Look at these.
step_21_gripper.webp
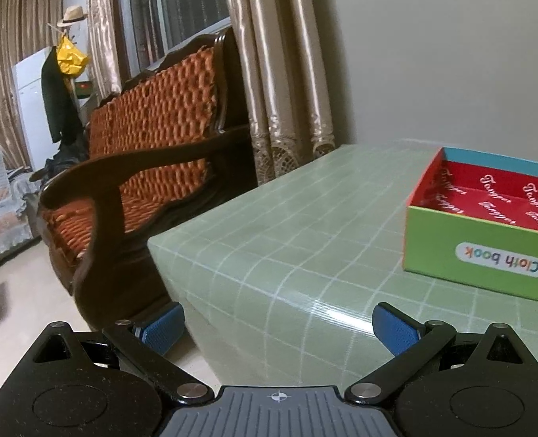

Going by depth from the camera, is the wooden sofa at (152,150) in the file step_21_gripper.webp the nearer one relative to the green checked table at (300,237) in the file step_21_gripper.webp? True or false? False
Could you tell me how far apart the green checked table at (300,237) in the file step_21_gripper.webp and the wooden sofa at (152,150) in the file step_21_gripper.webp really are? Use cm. Around 45.8 cm
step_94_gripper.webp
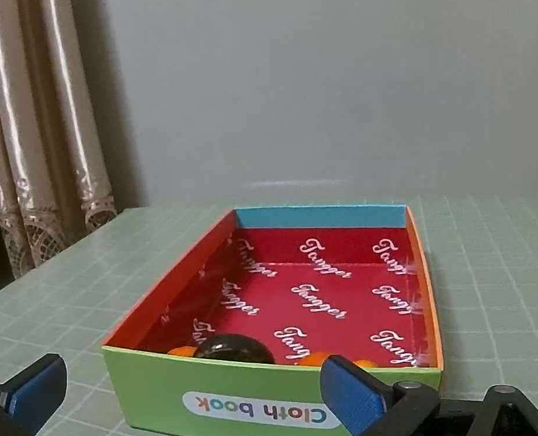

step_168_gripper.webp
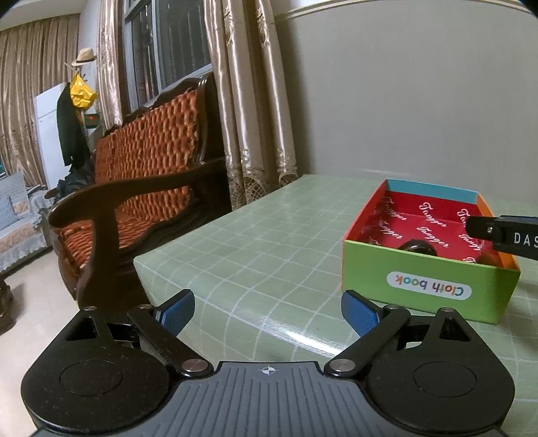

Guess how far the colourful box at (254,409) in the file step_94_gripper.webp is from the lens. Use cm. Around 19.4 cm
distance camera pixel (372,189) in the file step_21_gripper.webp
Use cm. Around 41.2 cm
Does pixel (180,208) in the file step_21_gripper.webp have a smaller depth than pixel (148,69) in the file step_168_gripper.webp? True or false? True
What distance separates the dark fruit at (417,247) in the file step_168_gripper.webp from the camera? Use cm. Around 18.1 cm
